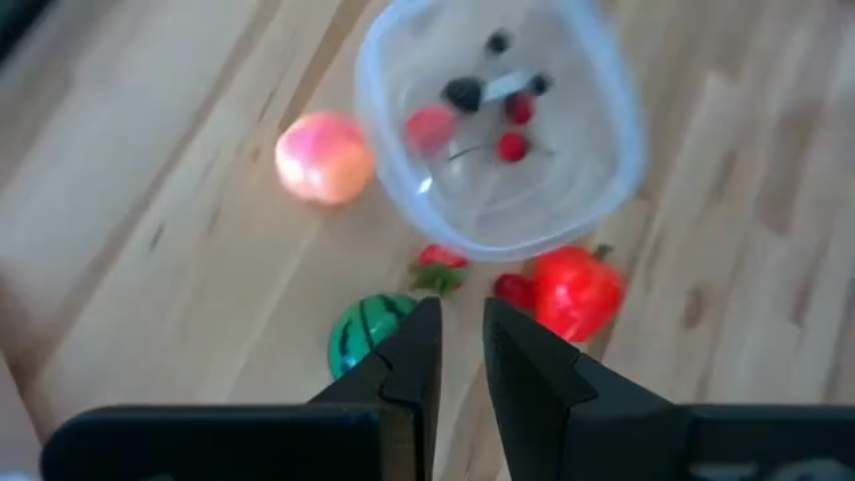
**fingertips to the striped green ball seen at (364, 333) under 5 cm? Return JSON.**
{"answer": false}

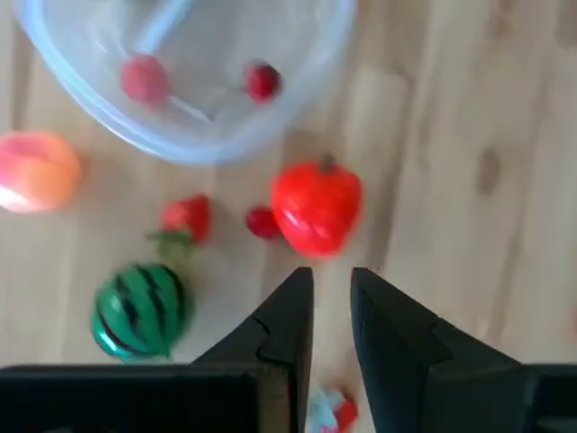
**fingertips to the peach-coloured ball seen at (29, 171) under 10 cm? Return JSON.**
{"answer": false}

